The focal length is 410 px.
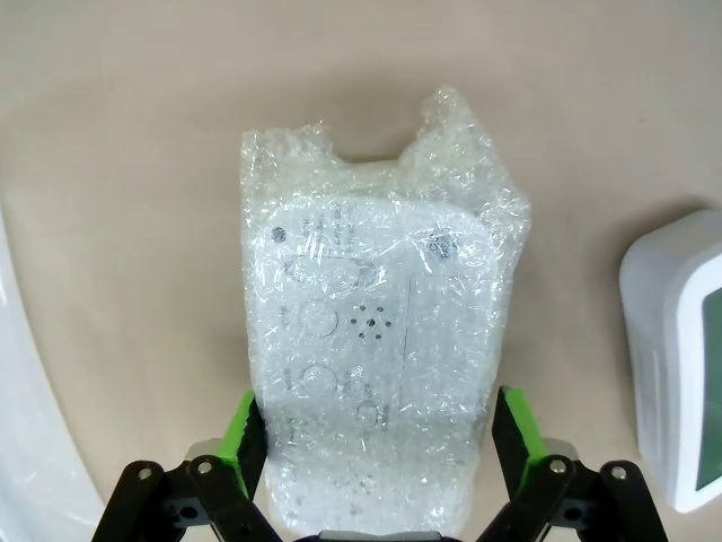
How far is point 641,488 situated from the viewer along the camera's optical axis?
0.240ft

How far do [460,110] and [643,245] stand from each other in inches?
3.62

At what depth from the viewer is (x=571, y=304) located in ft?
0.521

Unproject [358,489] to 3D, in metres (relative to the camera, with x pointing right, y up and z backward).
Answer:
(-0.001, -0.074, -0.134)

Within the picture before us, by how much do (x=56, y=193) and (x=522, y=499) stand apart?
0.241 meters

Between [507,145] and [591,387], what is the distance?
118 millimetres

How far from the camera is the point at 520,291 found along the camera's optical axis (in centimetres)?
16.0

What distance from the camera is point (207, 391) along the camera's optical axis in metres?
0.194

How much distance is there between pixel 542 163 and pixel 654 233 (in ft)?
0.196

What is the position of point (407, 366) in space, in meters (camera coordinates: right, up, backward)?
(0.014, -0.025, -0.118)

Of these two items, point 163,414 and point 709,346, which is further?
point 163,414

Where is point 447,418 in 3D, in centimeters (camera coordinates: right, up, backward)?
(2.7, -4.3, -12.2)

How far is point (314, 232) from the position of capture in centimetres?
10.9

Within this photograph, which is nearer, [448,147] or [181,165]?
[448,147]

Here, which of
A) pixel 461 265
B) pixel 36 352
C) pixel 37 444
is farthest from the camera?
pixel 37 444

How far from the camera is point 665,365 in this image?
12.3 centimetres

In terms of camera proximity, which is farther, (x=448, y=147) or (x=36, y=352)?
(x=36, y=352)

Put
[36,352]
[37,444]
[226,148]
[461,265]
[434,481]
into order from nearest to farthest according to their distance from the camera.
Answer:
[461,265], [434,481], [226,148], [36,352], [37,444]

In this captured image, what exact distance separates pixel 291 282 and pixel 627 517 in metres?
0.106

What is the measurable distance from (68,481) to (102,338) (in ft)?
0.529

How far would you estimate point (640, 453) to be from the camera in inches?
6.84

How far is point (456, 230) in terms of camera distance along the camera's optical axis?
10.5 cm

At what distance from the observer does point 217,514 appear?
75 mm
